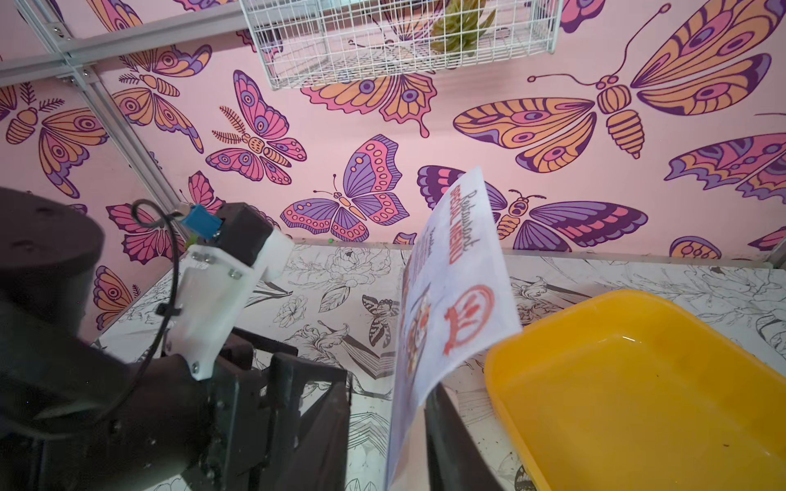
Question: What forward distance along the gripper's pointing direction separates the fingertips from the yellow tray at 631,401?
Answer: 14.5 cm

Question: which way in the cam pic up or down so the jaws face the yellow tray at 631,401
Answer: down

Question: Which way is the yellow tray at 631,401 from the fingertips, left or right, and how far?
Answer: right 27.8 cm

